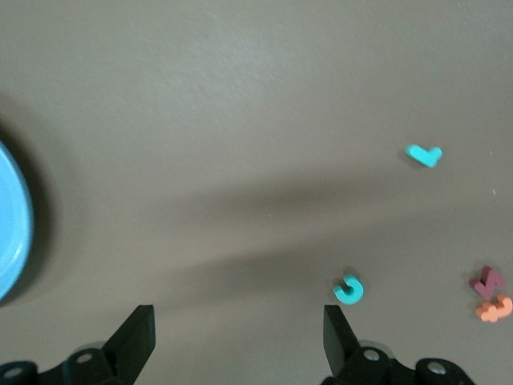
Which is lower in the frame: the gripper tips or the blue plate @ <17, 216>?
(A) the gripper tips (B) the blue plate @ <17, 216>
(A)
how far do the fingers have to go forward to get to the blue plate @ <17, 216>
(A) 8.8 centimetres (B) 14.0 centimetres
(A)
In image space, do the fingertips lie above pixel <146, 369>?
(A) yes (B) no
(A)
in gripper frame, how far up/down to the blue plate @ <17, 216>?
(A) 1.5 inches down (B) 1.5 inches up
(B)
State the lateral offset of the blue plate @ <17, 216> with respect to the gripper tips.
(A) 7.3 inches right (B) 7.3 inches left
(B)
